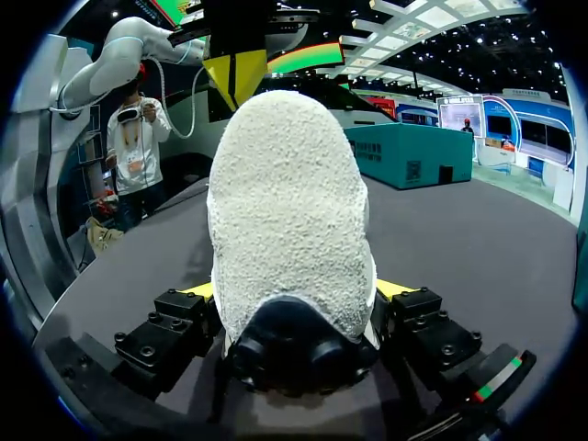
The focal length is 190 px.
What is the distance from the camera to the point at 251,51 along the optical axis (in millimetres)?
91

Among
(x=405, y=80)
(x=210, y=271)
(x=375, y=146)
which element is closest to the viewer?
(x=210, y=271)

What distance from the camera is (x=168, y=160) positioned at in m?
2.257

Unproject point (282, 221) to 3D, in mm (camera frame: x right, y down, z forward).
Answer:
(-5, 3, 63)

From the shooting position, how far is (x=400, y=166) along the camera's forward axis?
35.8 cm

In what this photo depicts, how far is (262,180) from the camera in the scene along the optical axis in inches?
2.58

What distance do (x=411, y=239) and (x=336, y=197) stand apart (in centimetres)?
17.8

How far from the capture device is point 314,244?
63 mm

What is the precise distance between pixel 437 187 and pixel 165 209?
0.698 m

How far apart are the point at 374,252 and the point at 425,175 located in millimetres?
299

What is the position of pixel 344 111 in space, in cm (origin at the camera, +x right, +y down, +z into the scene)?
(64.6, -138.2, 239.7)

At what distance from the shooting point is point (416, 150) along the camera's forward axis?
1.116 feet

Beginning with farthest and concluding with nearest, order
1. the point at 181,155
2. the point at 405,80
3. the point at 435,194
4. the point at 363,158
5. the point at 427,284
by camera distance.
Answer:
the point at 405,80 → the point at 181,155 → the point at 363,158 → the point at 435,194 → the point at 427,284

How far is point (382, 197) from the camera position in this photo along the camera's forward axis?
340mm

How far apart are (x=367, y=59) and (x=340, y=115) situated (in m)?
4.503

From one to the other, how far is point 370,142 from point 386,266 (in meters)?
0.390

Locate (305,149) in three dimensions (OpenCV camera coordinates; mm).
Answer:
(2, -21, 64)

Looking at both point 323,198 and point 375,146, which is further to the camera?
point 375,146

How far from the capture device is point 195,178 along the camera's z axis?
2.418 m

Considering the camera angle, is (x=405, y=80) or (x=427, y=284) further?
(x=405, y=80)

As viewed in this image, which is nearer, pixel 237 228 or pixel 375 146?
pixel 237 228

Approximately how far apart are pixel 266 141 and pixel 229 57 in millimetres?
86

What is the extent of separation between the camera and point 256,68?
96 mm
